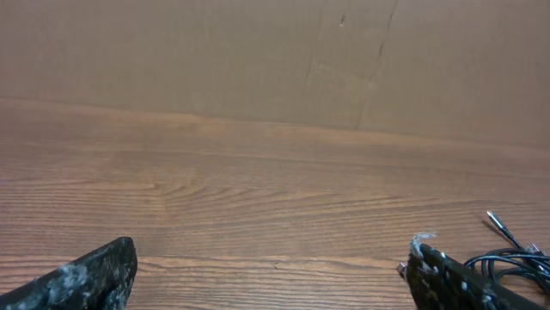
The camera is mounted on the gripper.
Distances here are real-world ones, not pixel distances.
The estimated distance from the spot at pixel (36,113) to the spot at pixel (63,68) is ninety-seven millimetres.
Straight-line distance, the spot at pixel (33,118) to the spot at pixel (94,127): one hundred seven millimetres.
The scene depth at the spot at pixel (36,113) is five hundred nine millimetres.
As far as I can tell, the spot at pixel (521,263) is three hundred thirty-three millimetres from the camera.
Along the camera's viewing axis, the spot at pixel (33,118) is four hundred eighty-nine millimetres out.
